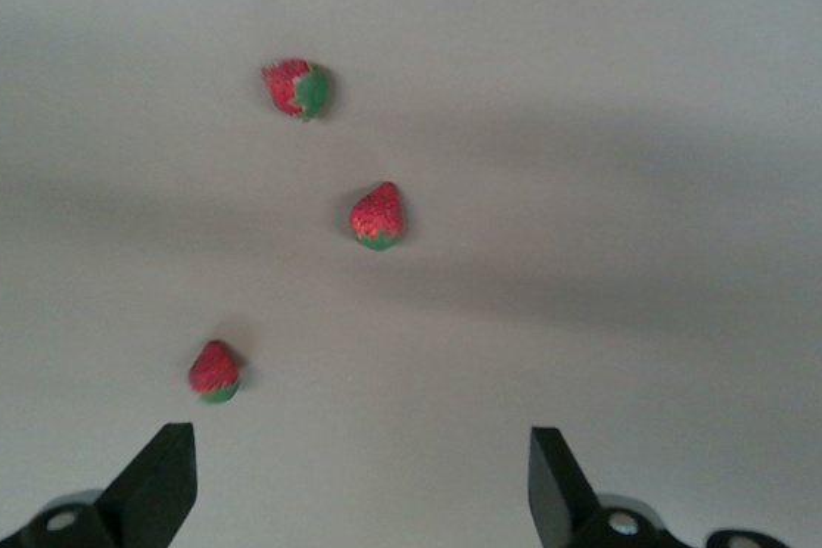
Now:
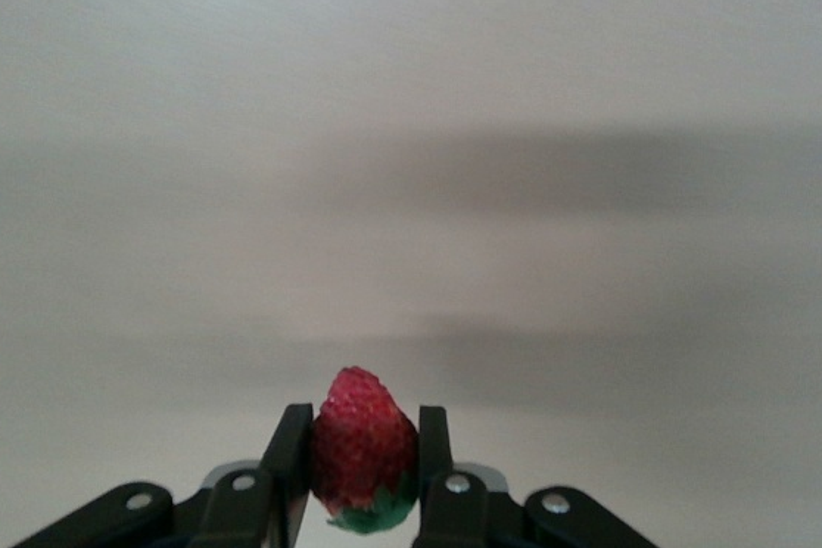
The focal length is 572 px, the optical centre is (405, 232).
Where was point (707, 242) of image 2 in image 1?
[219, 271]
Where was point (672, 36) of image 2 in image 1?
[188, 158]
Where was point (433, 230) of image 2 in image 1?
[63, 241]
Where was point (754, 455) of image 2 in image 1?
[260, 396]
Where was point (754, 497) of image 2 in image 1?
[262, 420]
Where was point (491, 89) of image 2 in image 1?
[90, 169]
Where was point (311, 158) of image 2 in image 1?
out of view
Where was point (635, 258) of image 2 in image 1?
[179, 274]
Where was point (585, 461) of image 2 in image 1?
[163, 387]
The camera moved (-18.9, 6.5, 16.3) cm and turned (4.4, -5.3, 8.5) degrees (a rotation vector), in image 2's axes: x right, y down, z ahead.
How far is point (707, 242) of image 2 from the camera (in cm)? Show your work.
In image 1: (219, 271)
Lens distortion: small
With the camera's turn undone = (219, 271) rotated by (-4.4, 5.3, -8.5) degrees = (285, 337)
Shift in x = 285 - 707 = -422 px
Pixels from centre = 285 - 405 = -120 px
Depth = (focal length * move right - pixels from centre * move ahead) / shift = (572 * (-18.9) - (-120) * 16.3) / (-422) = (-10810.8 - (-1956)) / (-422) = -8854.8 / (-422) = 21.0 cm
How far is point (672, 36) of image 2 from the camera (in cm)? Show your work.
In image 1: (188, 158)
Lens distortion: small
With the camera's turn undone = (188, 158) rotated by (-4.4, 5.3, -8.5) degrees = (242, 232)
Shift in x = 242 - 672 = -430 px
Pixels from centre = 242 - 405 = -163 px
Depth = (focal length * move right - pixels from centre * move ahead) / shift = (572 * (-18.9) - (-163) * 16.3) / (-430) = (-10810.8 - (-2656.9)) / (-430) = -8153.9 / (-430) = 19.0 cm
